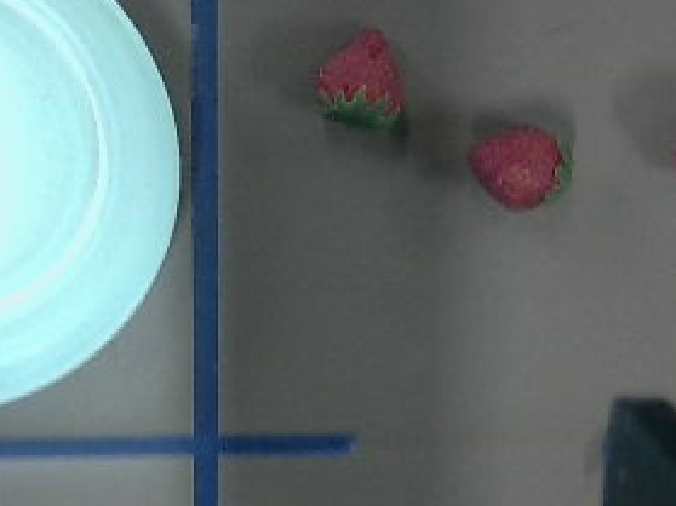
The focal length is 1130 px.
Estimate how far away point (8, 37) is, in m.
0.411
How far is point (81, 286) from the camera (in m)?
0.436
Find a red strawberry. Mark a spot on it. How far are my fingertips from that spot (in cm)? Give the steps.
Where the fingertips would meet: pixel (292, 430), depth: about 15.9 cm
Red strawberry: pixel (522, 165), depth: about 40.4 cm
Forward = object depth - fingertip depth = 40.4 - 15.9 = 24.5 cm
Right of the fingertips: about 9.9 cm
Down from the fingertips: about -3.5 cm
Distance = sqrt(forward^2 + right^2 + down^2) = sqrt(24.5^2 + 9.9^2 + (-3.5)^2) = 26.7 cm
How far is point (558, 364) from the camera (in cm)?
46.1
